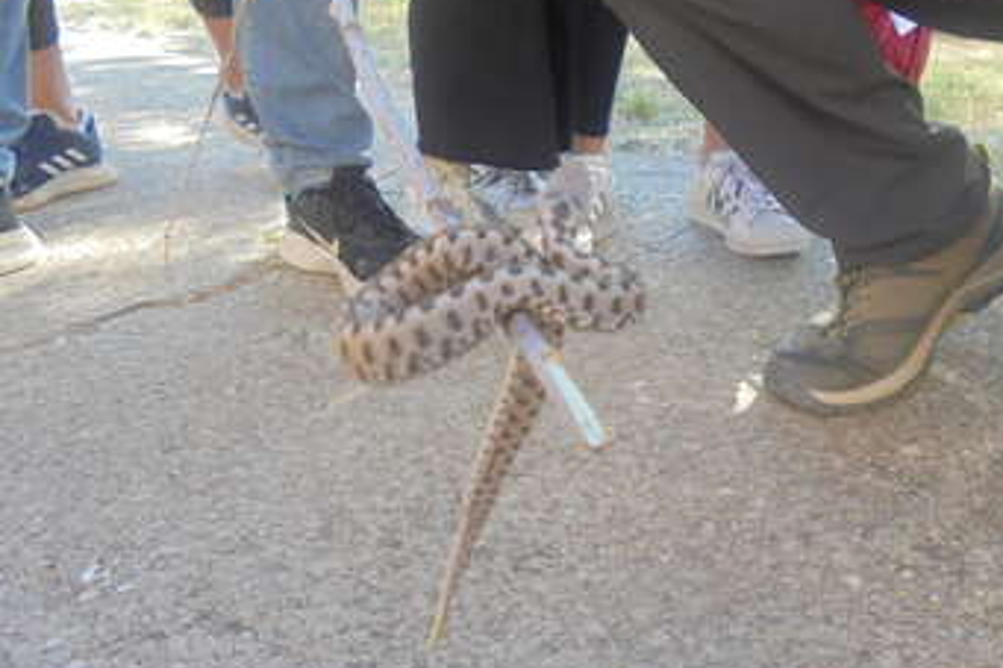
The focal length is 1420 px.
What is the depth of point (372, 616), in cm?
130.4
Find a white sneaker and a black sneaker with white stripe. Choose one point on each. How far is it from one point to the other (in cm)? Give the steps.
White sneaker: pixel (742, 210), depth ≈ 193.4 cm
Black sneaker with white stripe: pixel (342, 231), depth ≈ 177.3 cm
Difference across the image ≈ 50.6 cm
Depth difference = 193.4 - 177.3 = 16.1 cm
Total distance = √(difference across the image² + depth difference²) = √(50.6² + 16.1²) = 53.1 cm
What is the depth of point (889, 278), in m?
1.55
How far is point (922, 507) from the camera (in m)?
1.44
